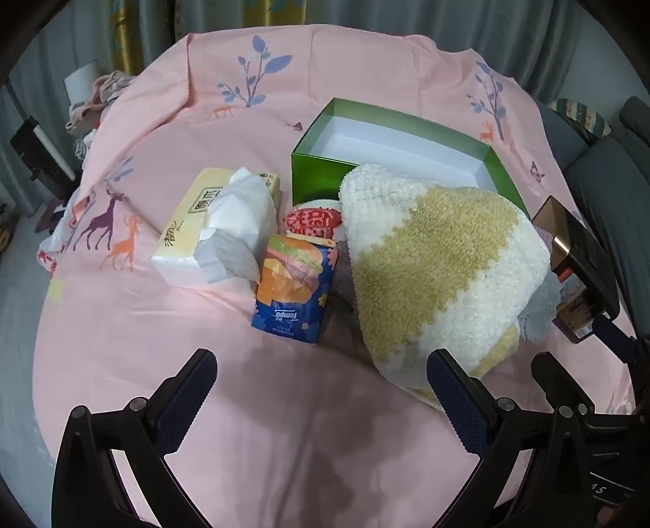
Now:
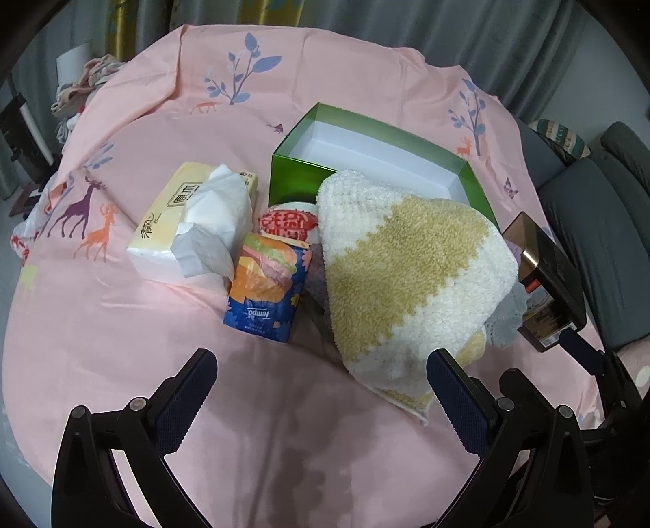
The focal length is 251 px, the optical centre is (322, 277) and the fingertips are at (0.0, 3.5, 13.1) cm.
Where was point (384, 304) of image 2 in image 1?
[413, 301]
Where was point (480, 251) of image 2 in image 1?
[510, 240]
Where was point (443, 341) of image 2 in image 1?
[475, 338]
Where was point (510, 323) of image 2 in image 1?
[544, 316]
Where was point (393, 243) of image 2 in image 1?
[420, 237]
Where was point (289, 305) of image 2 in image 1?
[317, 305]
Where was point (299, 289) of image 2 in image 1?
[327, 288]
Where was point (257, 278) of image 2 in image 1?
[284, 280]
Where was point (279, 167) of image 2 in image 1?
[300, 165]
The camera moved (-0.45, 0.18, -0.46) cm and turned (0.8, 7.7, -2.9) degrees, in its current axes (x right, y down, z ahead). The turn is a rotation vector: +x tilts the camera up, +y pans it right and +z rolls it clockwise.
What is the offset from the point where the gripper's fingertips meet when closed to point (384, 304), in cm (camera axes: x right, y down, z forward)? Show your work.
Match in image 1: (413, 301)
Lens distortion: small
Corrected for the turn = (413, 301) rotated by (-0.8, -7.7, 2.9) degrees = (375, 307)
Shift in x = 375 - 384 = -9 px, too small to triangulate
Depth by eye ≈ 14.1 cm
Right of the camera = (x - centre x) × depth / focal length = (384 - 322) × 14.1 / 251 = 3.5 cm
Down from the camera = (y - centre y) × depth / focal length = (304 - 277) × 14.1 / 251 = 1.5 cm
From the fingertips = (right, down, depth) - fingertips = (3.5, 1.5, 14.1) - (0.0, 3.5, 13.1) = (3.5, -2.0, 1.0) cm
Between the fingers? maybe
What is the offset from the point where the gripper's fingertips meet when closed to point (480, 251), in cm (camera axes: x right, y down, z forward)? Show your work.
Match in image 1: (510, 240)
Lens distortion: too large to triangulate
Depth by eye ≈ 13.4 cm
Right of the camera ≈ 9.9 cm
Down from the camera ≈ -1.7 cm
From the fingertips = (right, down, depth) - fingertips = (9.9, -1.7, 13.4) - (0.0, 3.5, 13.1) = (9.9, -5.2, 0.3) cm
Between the fingers? no
